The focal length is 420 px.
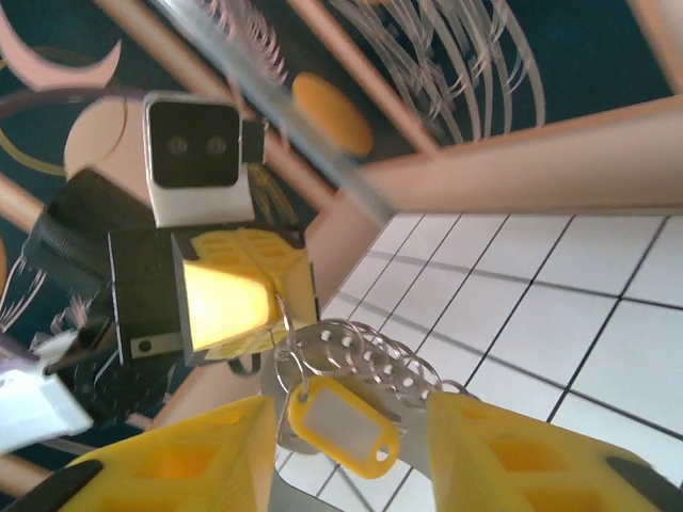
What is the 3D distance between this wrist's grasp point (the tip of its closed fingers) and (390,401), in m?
0.056

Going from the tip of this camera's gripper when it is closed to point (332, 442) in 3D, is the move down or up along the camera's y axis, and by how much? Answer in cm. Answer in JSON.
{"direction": "down", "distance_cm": 2.6}

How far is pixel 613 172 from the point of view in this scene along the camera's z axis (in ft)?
1.444

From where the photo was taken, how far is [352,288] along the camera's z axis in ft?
2.564

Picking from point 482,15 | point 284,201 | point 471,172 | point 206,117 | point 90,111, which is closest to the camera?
point 206,117

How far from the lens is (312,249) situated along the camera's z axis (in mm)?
857

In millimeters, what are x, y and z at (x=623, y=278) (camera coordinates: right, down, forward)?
(267, 17, 394)

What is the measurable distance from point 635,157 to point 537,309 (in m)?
0.176

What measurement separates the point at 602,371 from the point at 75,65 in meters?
0.822

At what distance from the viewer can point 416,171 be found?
70.6cm

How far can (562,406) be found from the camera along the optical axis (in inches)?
14.12

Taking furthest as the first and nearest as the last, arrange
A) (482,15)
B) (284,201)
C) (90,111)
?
1. (284,201)
2. (90,111)
3. (482,15)

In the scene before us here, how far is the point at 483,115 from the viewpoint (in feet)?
1.623

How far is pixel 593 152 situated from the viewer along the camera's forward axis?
436 millimetres

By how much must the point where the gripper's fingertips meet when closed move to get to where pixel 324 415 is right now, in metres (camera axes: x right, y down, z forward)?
(-0.008, 0.018, 0.048)

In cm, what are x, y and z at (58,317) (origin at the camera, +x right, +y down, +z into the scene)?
(-46.0, 9.2, 67.8)

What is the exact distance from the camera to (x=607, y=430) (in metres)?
0.322

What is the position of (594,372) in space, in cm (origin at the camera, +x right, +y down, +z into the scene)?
(21.7, 9.6, 35.7)

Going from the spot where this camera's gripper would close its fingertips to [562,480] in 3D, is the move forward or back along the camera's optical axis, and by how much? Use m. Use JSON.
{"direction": "back", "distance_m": 0.035}

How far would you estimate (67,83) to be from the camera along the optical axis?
663mm

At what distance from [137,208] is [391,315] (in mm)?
433

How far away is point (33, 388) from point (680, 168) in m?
0.556

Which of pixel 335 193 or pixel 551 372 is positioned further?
pixel 335 193

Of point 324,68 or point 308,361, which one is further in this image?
point 324,68

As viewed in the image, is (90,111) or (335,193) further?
(335,193)

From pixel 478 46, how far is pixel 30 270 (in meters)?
0.710

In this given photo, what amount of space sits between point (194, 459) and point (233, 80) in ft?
2.620
